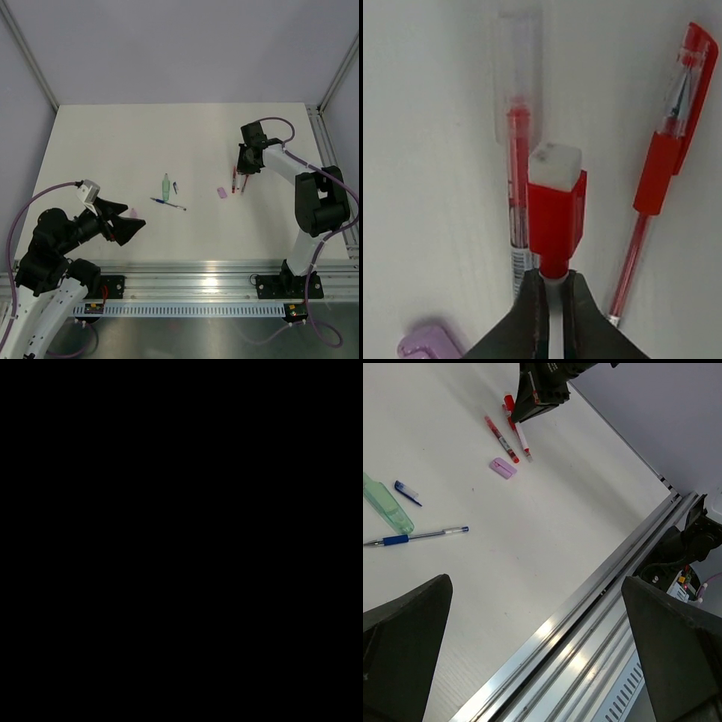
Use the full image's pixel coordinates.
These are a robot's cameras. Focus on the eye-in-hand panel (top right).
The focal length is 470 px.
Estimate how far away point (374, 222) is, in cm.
19.6
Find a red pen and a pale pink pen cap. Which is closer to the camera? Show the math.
Red pen: pixel (516, 173), depth ≈ 17.9 cm
Pale pink pen cap: pixel (430, 345), depth ≈ 20.1 cm
Comparison: 17.9 < 20.1
Closer: red pen
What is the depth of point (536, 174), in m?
0.12
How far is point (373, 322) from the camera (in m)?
0.22
